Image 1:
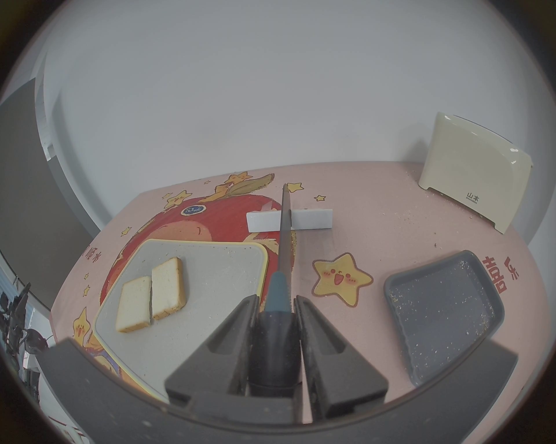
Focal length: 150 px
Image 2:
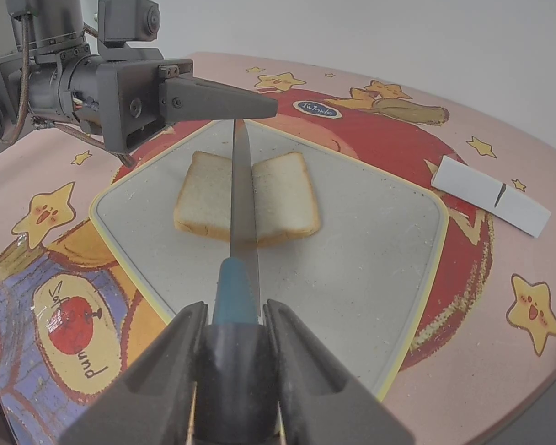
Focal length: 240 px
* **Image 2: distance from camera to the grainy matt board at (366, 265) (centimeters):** 15.3
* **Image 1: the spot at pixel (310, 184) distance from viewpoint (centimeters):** 29.9
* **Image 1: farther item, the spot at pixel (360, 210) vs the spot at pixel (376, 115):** spot at pixel (376, 115)
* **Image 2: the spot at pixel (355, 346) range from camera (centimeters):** 12.3
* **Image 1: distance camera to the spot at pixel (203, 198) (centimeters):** 32.6
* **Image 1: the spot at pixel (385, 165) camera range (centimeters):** 33.1
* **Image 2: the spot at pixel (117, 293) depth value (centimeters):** 13.6
